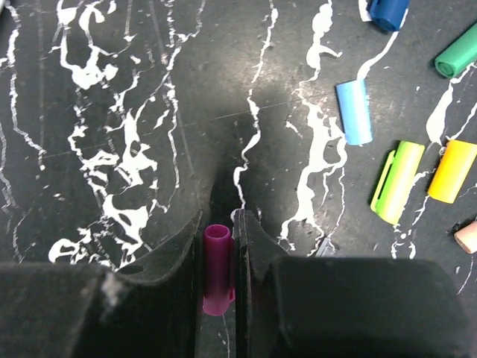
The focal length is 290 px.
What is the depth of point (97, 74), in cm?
15.3
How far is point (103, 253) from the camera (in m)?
0.179
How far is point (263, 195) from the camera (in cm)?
16.2
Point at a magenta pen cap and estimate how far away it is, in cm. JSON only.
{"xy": [217, 269], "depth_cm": 12.1}
